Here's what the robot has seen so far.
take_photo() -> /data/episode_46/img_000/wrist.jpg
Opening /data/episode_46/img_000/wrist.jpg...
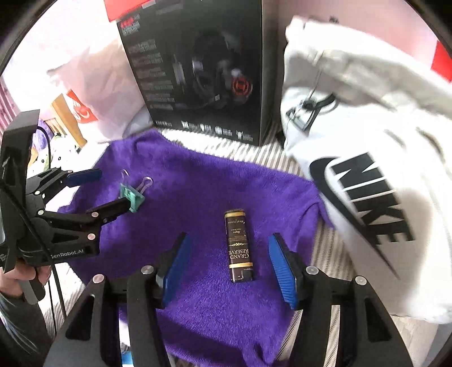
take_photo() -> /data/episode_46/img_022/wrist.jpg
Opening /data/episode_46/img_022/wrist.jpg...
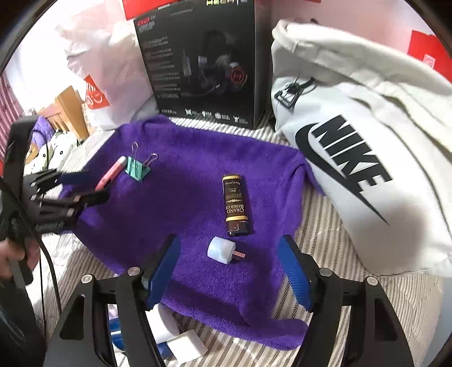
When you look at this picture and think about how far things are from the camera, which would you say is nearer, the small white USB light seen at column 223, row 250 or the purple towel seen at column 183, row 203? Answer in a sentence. Of the small white USB light seen at column 223, row 250 and the purple towel seen at column 183, row 203, the camera is closer to the small white USB light.
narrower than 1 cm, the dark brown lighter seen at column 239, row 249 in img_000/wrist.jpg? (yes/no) no
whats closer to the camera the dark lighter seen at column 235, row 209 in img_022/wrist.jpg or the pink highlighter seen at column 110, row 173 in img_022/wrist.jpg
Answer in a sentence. Comparing how far the dark lighter seen at column 235, row 209 in img_022/wrist.jpg and the pink highlighter seen at column 110, row 173 in img_022/wrist.jpg are from the camera, the nearer is the dark lighter.
